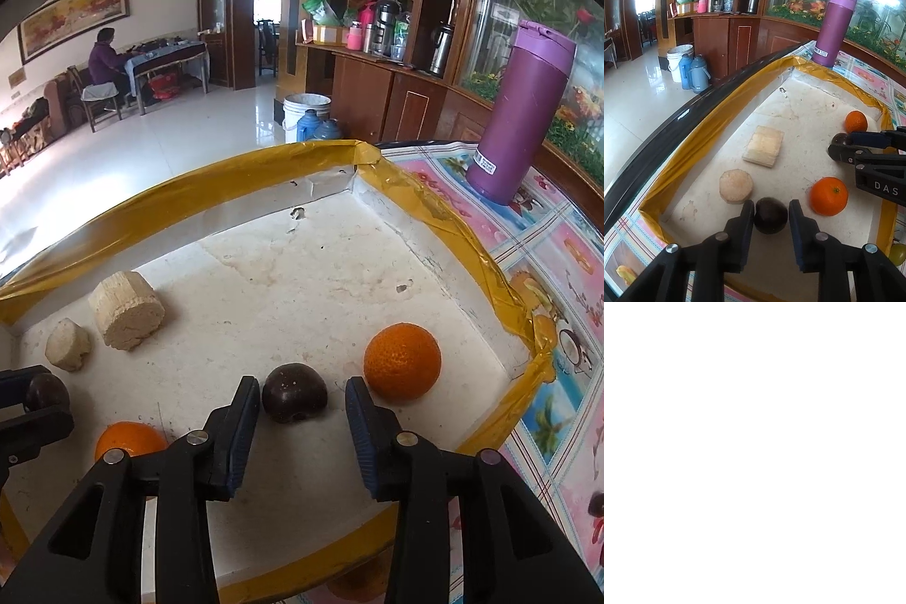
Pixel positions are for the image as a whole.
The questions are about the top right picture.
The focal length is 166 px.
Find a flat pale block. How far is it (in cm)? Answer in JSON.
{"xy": [764, 146], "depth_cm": 14.3}
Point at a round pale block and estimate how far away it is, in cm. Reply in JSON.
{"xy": [736, 185], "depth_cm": 13.3}
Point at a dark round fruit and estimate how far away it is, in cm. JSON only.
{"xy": [771, 215], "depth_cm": 11.1}
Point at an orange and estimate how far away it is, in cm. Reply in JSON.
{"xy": [829, 196], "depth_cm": 12.8}
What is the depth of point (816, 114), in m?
0.22
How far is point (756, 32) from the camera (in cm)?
104.1
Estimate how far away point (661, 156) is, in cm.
15.2
